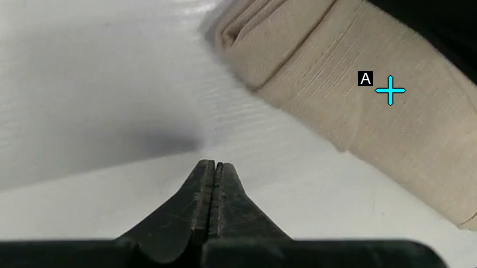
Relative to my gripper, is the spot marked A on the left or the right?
right
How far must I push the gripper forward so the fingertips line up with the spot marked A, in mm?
39 mm
